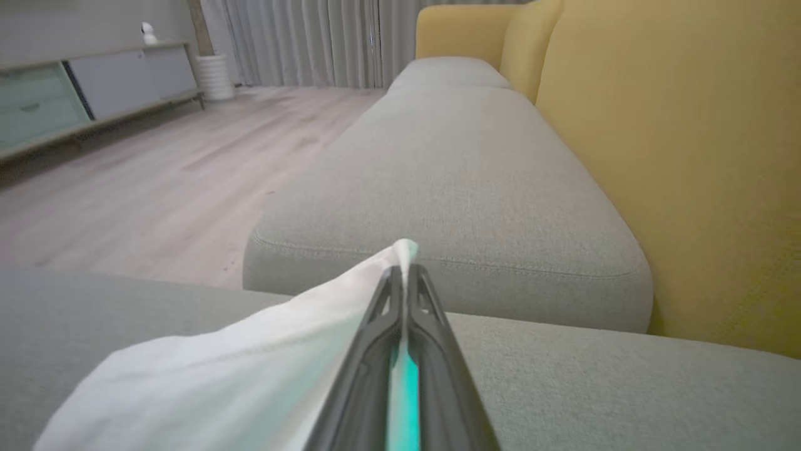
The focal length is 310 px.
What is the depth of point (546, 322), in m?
0.369
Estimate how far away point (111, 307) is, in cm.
26.3
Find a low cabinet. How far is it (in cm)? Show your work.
Position in the image: (76, 94)
Edges: (81, 56), (100, 125)
Span in the image = √((100 - 81)² + (125 - 56)²) = 72 px
Actual span ≈ 36.5 cm
Distance = focal length × actual span / span in the image = 310 × 36.5 / 72 = 157.2 cm
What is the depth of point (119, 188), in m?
1.325
